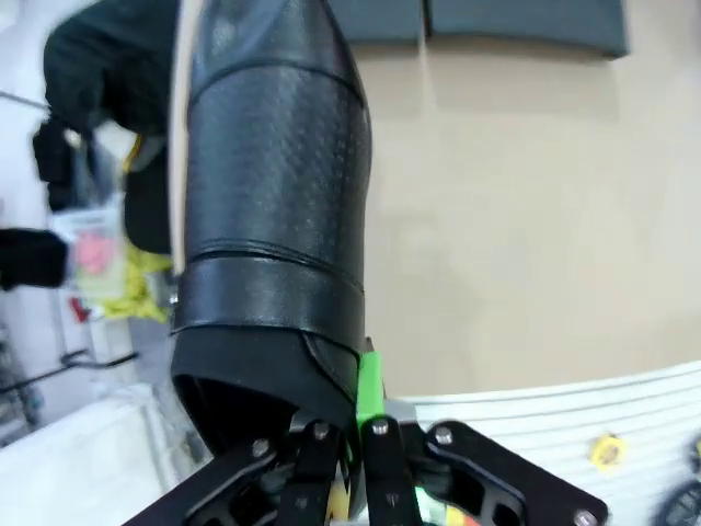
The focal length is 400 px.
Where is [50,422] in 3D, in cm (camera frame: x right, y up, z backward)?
(-169.7, -85.9, -166.1)

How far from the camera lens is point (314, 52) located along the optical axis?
0.401 feet

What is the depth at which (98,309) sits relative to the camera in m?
1.327

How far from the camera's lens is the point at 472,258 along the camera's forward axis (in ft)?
1.286

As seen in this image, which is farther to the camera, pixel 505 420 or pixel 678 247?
pixel 505 420

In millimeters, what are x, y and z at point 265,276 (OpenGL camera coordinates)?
(-25, -2, -111)

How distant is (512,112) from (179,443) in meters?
1.733

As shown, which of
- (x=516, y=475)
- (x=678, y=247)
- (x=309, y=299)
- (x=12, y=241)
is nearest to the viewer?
(x=516, y=475)

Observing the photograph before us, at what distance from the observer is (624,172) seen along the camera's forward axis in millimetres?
360

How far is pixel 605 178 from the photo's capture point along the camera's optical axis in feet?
1.195

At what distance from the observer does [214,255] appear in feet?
0.372

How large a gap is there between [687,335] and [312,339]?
0.495 m

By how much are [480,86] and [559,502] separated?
0.400 m

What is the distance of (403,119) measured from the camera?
390 mm

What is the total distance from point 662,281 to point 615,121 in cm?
19.1

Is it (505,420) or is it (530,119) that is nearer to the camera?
(530,119)

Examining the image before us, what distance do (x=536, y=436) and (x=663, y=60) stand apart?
1.858 ft

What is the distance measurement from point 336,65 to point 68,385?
7.194 ft

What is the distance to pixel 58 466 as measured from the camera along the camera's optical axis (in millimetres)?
976

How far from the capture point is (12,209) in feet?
4.981

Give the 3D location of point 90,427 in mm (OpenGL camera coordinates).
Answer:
(-1009, -609, -1214)

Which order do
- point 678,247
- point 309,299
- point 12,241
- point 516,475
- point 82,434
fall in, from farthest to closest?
point 82,434 → point 12,241 → point 678,247 → point 309,299 → point 516,475
